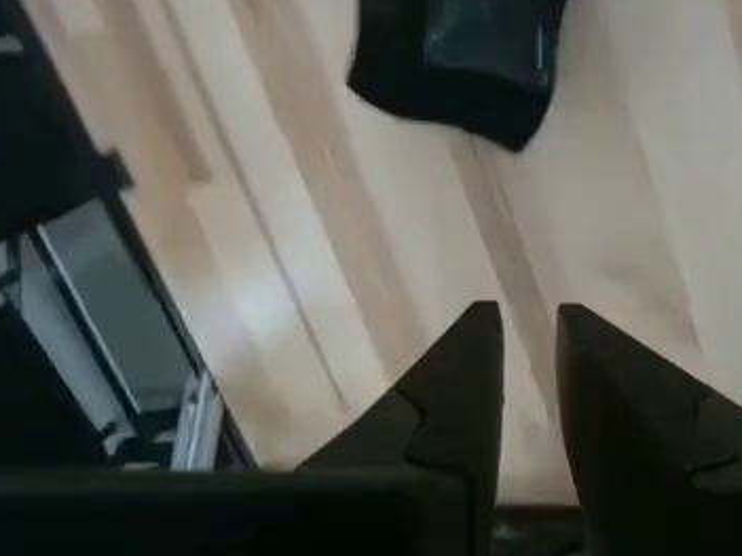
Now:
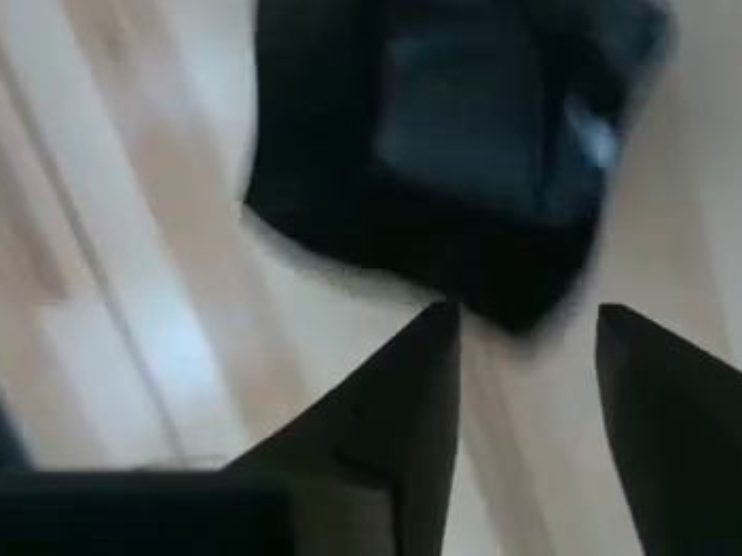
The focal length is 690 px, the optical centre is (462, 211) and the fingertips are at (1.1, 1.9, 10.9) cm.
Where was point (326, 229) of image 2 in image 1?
[396, 98]
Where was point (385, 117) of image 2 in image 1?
[434, 22]
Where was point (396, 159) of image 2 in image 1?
[438, 55]
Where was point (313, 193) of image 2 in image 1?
[388, 77]
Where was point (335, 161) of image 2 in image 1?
[405, 51]
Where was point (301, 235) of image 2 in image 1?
[380, 103]
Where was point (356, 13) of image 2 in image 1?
out of view
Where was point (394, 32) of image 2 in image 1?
out of view
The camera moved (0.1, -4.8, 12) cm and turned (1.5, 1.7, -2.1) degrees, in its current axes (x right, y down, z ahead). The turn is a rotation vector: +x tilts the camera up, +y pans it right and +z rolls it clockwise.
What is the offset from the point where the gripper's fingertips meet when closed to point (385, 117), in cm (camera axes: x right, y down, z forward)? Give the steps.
Match in image 1: (434, 22)
Lens distortion: small
With the camera's turn undone = (434, 22) rotated by (-1.5, -1.7, 2.1) degrees = (420, 40)
Shift in y = 40 - 117 = -77 px
Pixels from centre = 40 - 211 = -171 px
Depth = (focal length · move down - pixels from centre · move ahead) / shift = (690 · (-4.8) - (-171) · 12) / (-77) = (-3312 - (-2052)) / (-77) = -1260 / (-77) = 16.4 cm
Right of the camera = (x - centre x) · depth / focal length = (385 - 462) · 16.4 / 690 = -1.8 cm
Down from the camera = (y - centre y) · depth / focal length = (117 - 211) · 16.4 / 690 = -2.2 cm
Offset = (right, down, depth) - fingertips = (-1.8, -2.2, 16.4) - (1.1, 1.9, 10.9) = (-2.9, -4.1, 5.5) cm
Between the fingers? no
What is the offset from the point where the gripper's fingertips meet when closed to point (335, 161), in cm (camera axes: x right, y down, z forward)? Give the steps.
Match in image 1: (405, 51)
Lens distortion: small
With the camera's turn undone = (405, 51) rotated by (-1.5, -1.7, 2.1) degrees = (390, 67)
Shift in y = 67 - 161 = -94 px
Pixels from centre = 67 - 211 = -144 px
Depth = (focal length · move down - pixels from centre · move ahead) / shift = (690 · (-4.8) - (-144) · 12) / (-94) = (-3312 - (-1728)) / (-94) = -1584 / (-94) = 16.9 cm
Right of the camera = (x - centre x) · depth / focal length = (335 - 462) · 16.9 / 690 = -3.1 cm
Down from the camera = (y - centre y) · depth / focal length = (161 - 211) · 16.9 / 690 = -1.2 cm
Offset = (right, down, depth) - fingertips = (-3.1, -1.2, 16.9) - (1.1, 1.9, 10.9) = (-4.2, -3.1, 6.0) cm
Between the fingers? no
